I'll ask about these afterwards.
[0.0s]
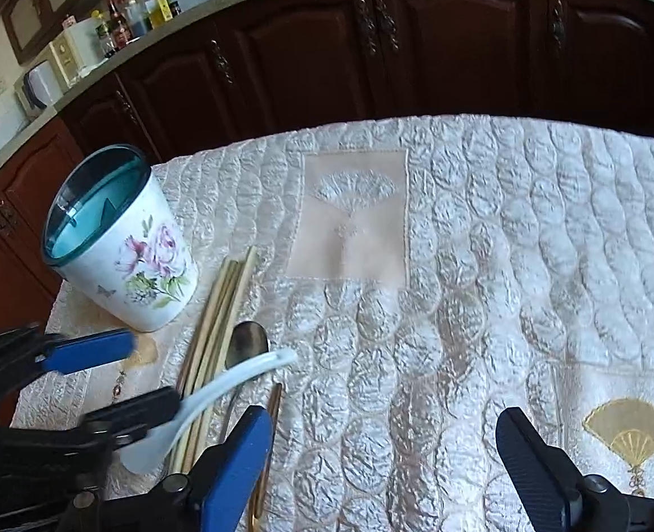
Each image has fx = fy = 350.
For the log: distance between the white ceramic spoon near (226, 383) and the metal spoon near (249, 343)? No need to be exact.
32 mm
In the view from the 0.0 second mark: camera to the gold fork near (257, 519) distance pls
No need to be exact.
152 mm
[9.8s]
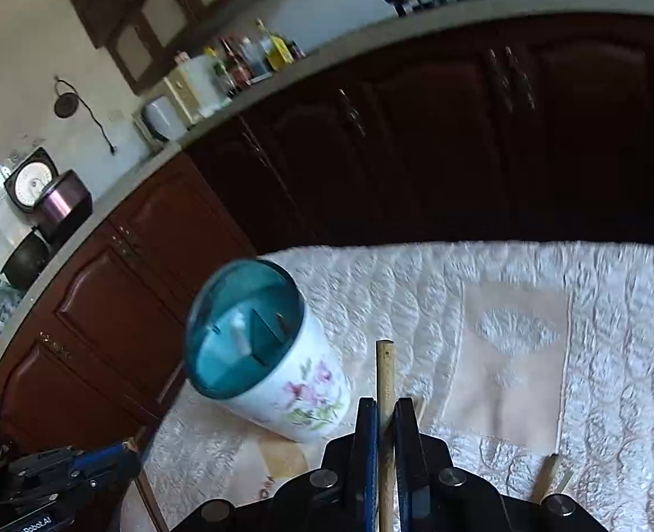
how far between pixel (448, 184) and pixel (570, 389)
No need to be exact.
728 mm
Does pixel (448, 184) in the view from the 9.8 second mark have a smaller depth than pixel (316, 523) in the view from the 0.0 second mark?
nope
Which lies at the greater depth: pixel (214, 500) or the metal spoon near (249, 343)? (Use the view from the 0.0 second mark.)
the metal spoon near (249, 343)
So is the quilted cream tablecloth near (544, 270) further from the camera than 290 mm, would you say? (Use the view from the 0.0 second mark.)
nope
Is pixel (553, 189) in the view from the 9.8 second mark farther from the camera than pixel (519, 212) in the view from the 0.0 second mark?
yep
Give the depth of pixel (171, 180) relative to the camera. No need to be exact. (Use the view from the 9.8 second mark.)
1194 mm
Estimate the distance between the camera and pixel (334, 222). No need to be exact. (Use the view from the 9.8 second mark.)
1146 mm
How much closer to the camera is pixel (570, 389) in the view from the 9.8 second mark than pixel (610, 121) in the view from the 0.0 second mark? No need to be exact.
430 mm
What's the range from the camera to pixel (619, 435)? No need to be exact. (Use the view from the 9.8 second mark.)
149 mm
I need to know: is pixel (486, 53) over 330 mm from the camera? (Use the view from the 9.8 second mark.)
yep
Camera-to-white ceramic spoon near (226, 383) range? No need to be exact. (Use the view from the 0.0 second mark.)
215 mm
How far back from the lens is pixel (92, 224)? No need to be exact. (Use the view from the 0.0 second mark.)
266 mm
